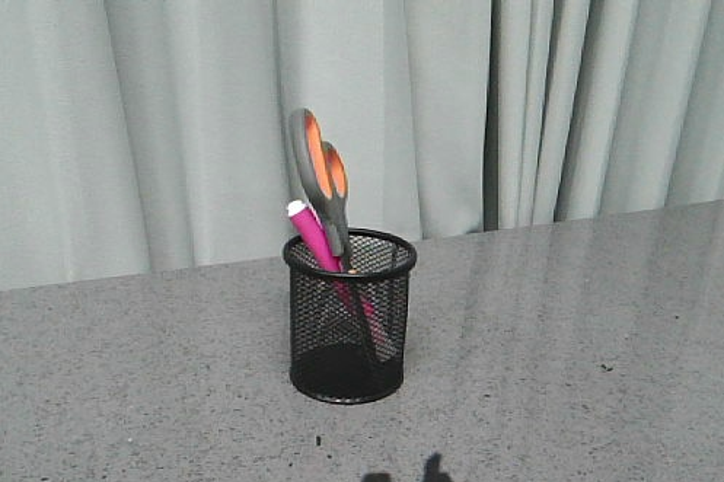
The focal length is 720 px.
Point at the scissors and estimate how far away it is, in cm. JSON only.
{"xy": [322, 171], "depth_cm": 47.7}
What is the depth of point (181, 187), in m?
0.646
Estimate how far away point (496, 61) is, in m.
0.752
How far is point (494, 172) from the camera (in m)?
0.813
